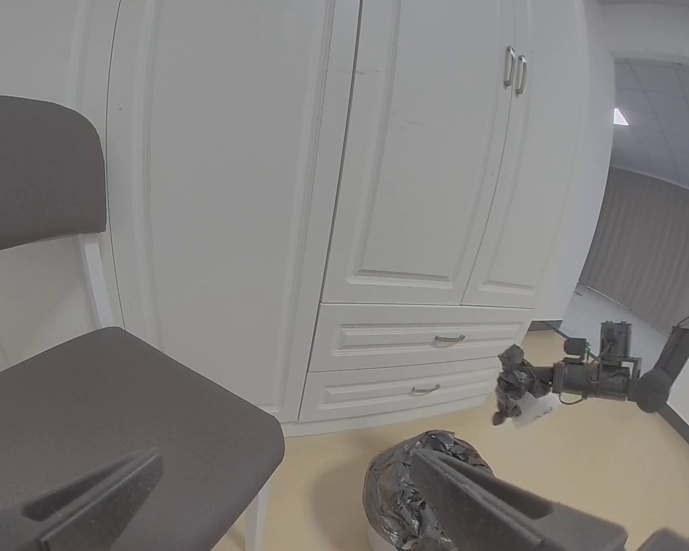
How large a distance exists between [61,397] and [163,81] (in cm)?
47.4

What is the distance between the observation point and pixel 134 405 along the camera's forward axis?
22.0 centimetres

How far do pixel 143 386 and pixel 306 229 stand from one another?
371 mm

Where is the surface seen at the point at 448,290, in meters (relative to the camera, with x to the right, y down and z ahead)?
(0.264, 0.032, 0.694)

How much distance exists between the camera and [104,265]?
37.5cm

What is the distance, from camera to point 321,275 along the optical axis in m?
0.548

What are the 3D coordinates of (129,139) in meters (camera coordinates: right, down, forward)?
(-0.324, -0.233, 0.336)

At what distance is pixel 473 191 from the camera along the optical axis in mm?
621

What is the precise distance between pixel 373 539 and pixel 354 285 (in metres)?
0.566

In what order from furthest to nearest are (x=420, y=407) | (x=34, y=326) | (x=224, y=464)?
(x=420, y=407) → (x=34, y=326) → (x=224, y=464)

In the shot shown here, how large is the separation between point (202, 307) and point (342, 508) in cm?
58.3

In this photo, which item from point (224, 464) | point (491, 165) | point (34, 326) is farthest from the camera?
point (491, 165)

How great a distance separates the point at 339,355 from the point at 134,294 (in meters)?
0.468

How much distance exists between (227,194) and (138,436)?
382 millimetres

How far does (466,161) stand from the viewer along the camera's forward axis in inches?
23.07

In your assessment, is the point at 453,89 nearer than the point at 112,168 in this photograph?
No

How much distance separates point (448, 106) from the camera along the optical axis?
52.7 cm

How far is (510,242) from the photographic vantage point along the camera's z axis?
726mm

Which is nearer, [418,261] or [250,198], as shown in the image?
[250,198]

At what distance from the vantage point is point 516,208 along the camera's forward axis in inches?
27.23

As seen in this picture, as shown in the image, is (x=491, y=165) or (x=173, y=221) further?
(x=491, y=165)

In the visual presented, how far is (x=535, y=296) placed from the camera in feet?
2.835

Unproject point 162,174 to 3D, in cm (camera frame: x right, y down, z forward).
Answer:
(-28.4, -17.5, 37.6)
